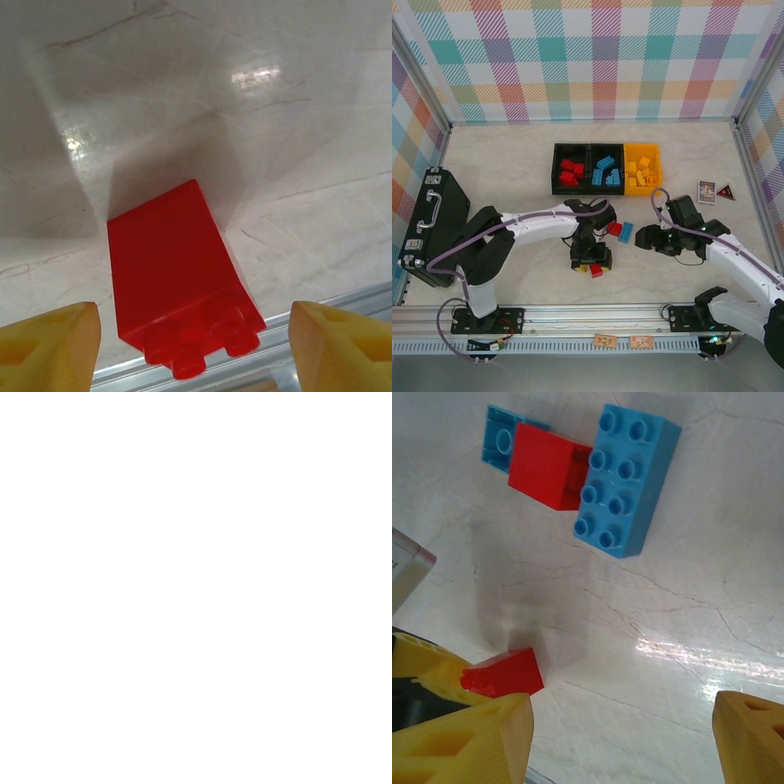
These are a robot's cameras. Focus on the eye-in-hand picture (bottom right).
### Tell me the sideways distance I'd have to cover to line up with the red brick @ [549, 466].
Approximately 0.034 metres to the left.

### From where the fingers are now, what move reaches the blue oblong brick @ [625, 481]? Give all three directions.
It needs 0.002 metres to the right, 0.052 metres up and 0.082 metres forward.

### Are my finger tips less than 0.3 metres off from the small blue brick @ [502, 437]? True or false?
True.

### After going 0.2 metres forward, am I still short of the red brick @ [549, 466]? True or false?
False.

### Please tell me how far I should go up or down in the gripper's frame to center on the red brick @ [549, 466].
You need 0.058 metres up.

